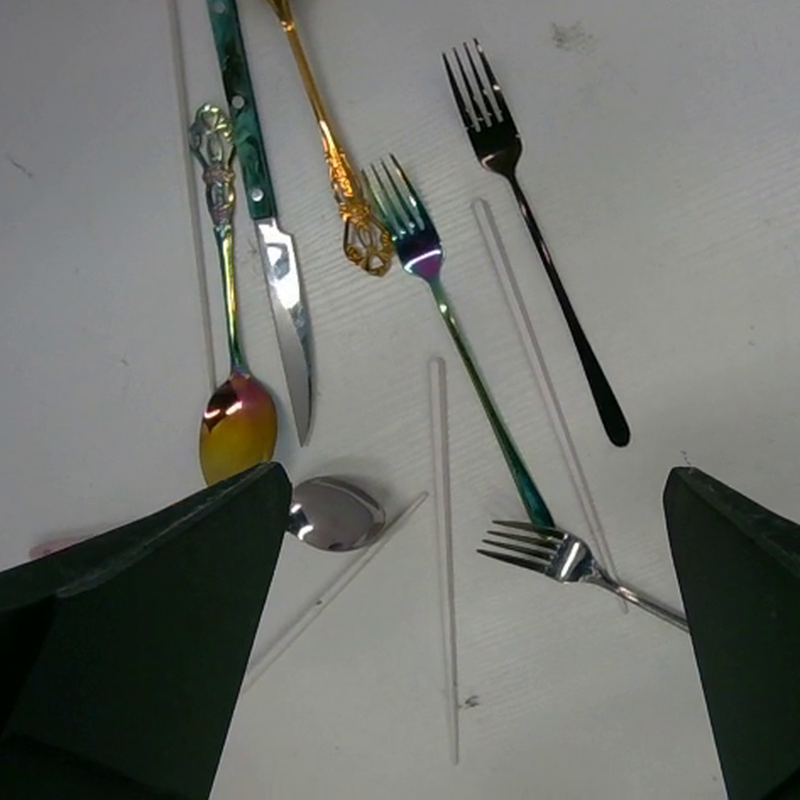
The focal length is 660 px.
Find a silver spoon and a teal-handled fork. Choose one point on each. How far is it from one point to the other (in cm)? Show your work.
Silver spoon: at (339, 513), depth ≈ 34.6 cm
Teal-handled fork: at (454, 327), depth ≈ 34.1 cm
Offset in the image plane ≈ 11.4 cm
Depth offset = 34.6 − 34.1 = 0.5 cm
Total distance = √(offset in the image plane² + depth offset²) = √(11.4² + 0.5²) = 11.4 cm
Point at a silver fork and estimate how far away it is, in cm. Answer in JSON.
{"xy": [555, 555], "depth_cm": 35.7}
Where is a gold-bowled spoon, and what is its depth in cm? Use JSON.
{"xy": [234, 425], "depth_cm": 33.6}
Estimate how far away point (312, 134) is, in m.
0.338
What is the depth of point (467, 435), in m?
0.353
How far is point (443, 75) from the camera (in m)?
0.330
